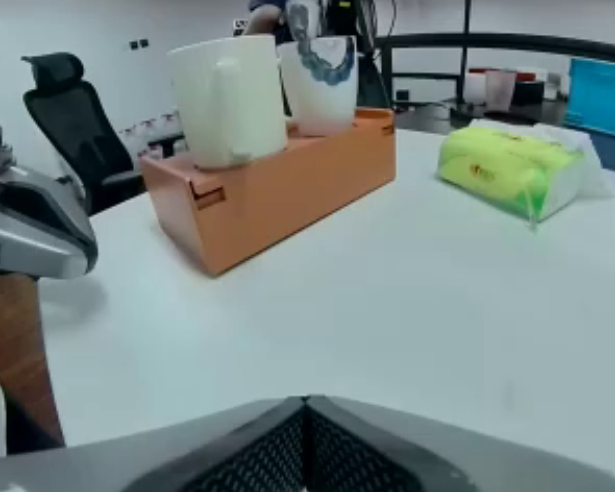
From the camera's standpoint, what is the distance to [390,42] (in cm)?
164.3

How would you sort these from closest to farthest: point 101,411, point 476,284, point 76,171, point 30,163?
point 101,411, point 476,284, point 76,171, point 30,163

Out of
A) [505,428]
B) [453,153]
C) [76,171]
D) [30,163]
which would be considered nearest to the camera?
[505,428]

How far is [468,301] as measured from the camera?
19.4cm

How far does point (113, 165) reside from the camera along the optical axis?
4.251 feet

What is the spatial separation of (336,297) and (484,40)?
1.759 metres

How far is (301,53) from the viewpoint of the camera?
0.258 meters

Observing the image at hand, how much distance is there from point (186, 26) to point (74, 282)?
3.983 metres

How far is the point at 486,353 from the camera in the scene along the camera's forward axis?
15.9 cm

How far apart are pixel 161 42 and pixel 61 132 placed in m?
2.751

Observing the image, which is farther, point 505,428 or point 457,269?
point 457,269

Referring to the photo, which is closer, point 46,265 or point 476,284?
point 46,265

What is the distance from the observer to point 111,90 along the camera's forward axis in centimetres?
283.8

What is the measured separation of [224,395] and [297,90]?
265 mm

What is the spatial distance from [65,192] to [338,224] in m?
0.241

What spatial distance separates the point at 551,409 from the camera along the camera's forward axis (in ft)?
0.406

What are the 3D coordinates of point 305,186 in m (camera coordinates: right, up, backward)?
(-0.002, 0.053, -0.278)

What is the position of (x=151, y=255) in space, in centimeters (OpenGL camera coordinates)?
(-15.2, -0.9, -28.7)

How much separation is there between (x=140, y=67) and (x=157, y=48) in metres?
0.290

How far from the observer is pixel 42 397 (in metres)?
1.033

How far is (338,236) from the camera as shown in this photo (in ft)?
0.906

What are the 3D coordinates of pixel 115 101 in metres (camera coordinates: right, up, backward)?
(-2.068, 1.566, -2.908)

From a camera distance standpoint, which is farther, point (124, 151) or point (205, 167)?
point (124, 151)
